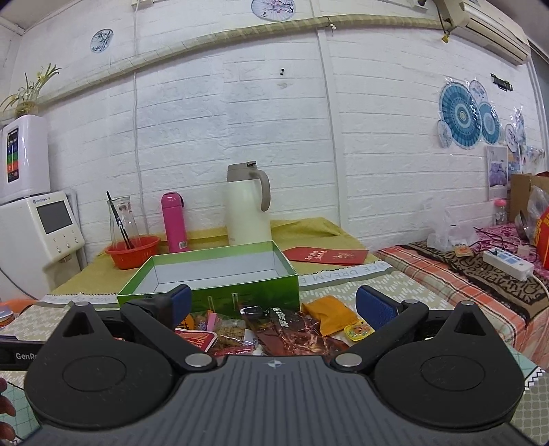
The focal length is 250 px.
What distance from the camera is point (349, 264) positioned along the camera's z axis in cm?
55.6

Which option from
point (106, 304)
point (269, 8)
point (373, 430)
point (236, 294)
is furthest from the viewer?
point (269, 8)

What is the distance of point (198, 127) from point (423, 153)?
85.6 centimetres

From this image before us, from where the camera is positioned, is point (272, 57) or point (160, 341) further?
point (272, 57)

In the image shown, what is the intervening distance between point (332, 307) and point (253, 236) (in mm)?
424

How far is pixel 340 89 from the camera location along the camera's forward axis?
80.3 cm

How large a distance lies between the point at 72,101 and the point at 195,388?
1124 millimetres

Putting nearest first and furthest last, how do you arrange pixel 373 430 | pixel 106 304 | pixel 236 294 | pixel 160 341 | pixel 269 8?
pixel 373 430, pixel 160 341, pixel 236 294, pixel 106 304, pixel 269 8

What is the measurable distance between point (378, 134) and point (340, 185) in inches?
9.76

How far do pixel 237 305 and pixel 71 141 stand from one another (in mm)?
910

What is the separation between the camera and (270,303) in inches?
14.29

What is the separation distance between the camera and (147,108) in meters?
0.73

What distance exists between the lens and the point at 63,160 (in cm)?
71.2

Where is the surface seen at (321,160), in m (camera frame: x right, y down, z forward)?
(0.155, -0.211, 0.843)

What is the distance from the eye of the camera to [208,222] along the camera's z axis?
0.83m

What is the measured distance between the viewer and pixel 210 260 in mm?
547

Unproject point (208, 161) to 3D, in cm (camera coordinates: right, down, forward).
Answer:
(-22.0, -20.0, 79.8)

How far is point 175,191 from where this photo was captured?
2.625 ft

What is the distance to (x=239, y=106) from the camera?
77.8 centimetres

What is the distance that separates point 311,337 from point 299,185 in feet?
2.03

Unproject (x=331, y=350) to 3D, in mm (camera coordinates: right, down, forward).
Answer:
(66, 152, 272)

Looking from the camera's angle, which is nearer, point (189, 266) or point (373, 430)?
point (373, 430)
